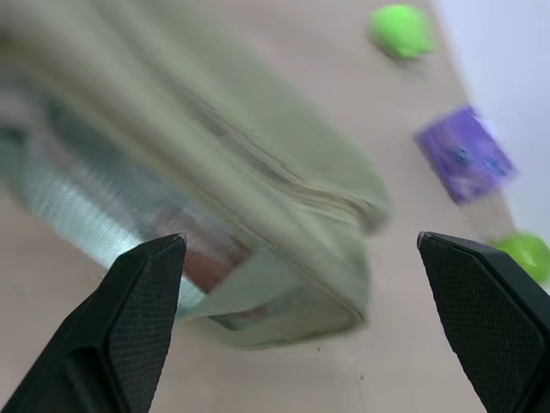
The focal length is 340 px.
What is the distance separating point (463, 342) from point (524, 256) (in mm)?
449

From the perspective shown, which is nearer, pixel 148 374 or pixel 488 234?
pixel 148 374

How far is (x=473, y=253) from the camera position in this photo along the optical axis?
0.255 feet

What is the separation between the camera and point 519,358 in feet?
0.203

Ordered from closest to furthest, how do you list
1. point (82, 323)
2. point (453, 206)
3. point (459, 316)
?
point (82, 323) → point (459, 316) → point (453, 206)

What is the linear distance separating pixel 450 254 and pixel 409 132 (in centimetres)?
47.1

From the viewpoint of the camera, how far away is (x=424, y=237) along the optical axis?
101mm

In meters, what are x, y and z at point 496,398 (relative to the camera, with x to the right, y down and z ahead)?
(0.046, 0.039, 0.068)

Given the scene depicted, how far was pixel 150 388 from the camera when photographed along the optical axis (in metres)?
0.073

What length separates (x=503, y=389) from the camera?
0.066 metres

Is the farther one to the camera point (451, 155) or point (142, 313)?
point (451, 155)

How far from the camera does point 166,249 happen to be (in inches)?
3.45

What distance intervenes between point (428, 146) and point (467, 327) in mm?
487

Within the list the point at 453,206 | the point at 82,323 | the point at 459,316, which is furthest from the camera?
the point at 453,206

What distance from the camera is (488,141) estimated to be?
0.505m

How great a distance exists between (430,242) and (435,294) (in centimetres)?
1.5

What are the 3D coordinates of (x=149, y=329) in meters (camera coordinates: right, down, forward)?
(-0.026, 0.027, 0.074)

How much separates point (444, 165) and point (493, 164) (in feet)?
0.231

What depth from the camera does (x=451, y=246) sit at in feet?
0.281

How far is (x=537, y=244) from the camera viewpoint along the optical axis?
434 mm

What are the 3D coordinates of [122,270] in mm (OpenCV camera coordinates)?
(-32, 14, 74)

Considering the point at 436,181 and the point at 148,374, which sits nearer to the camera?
the point at 148,374
